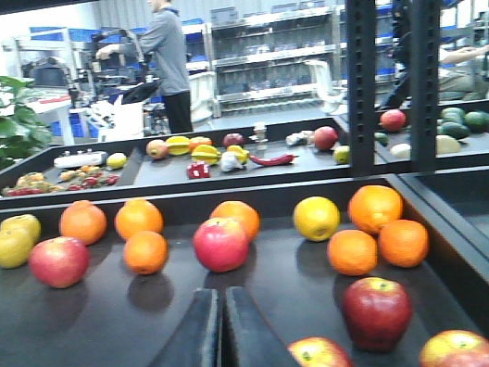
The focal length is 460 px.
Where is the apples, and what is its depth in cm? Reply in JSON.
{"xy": [377, 313], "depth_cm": 51.8}
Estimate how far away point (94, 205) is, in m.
1.062
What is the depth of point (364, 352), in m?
0.552
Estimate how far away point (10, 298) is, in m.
0.806
